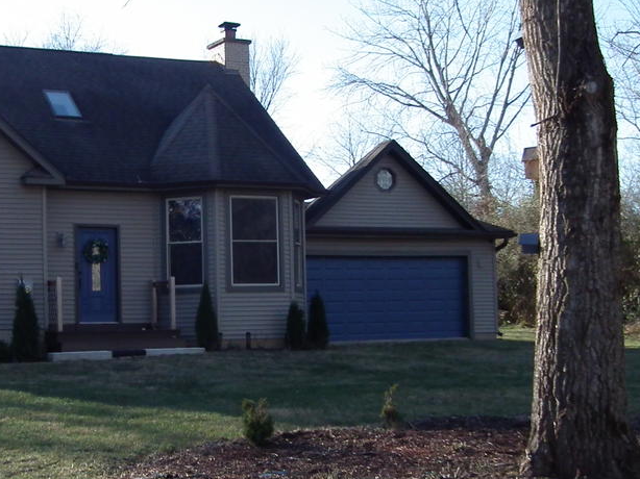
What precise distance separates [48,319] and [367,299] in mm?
7102

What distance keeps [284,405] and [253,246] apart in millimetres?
7948

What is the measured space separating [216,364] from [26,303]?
3418mm

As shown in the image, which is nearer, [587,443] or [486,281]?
[587,443]

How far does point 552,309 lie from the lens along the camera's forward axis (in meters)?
7.28

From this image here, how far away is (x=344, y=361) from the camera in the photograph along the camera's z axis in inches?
695

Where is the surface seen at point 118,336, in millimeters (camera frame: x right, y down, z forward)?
(-3530, 1710, 18627)

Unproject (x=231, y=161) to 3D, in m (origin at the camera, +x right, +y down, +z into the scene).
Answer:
(-1.61, -1.41, 19.57)

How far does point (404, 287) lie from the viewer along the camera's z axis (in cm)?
2324

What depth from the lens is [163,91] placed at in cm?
2223

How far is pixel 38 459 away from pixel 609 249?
456cm

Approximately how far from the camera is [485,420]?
10347 mm

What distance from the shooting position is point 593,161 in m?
7.25

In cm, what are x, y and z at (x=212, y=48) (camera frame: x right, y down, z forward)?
(-248, -438, 2465)

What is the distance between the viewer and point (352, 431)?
379 inches

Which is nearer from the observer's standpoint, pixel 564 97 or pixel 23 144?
pixel 564 97

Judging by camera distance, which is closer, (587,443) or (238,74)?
(587,443)

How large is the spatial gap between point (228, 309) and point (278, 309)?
1.06m

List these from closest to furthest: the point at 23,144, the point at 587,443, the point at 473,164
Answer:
the point at 587,443
the point at 23,144
the point at 473,164

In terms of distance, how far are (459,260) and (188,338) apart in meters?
7.28

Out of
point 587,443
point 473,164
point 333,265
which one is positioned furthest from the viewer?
point 473,164

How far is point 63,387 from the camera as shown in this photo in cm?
1344

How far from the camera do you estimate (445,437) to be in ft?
29.9
